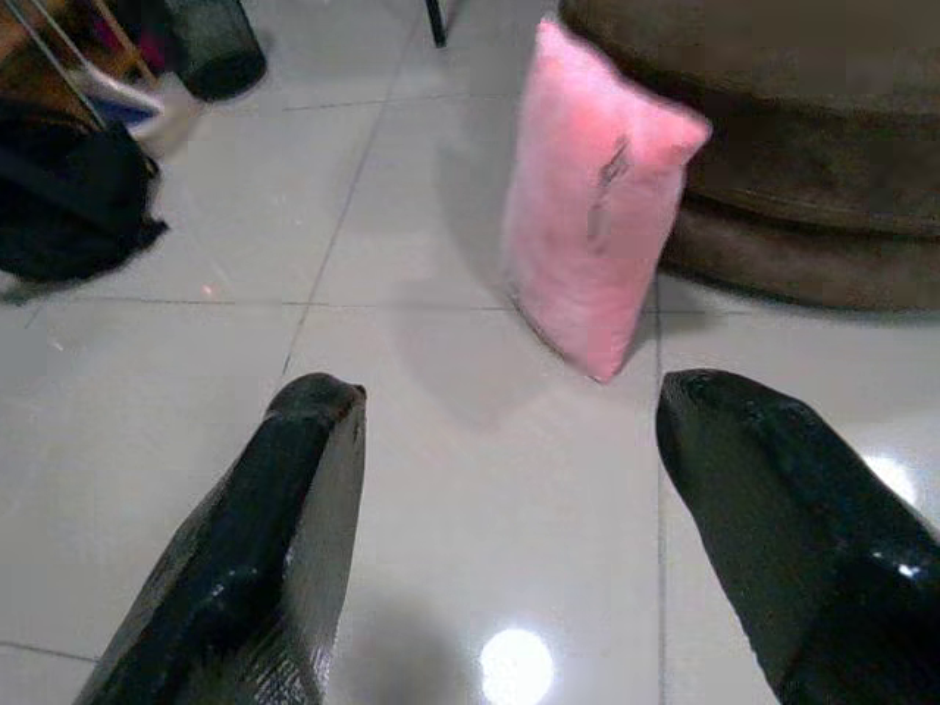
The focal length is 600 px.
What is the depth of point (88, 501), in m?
0.86
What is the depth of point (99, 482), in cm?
87.2
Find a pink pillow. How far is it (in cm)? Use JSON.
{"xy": [605, 150], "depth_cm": 59.9}
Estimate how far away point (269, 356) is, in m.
0.95
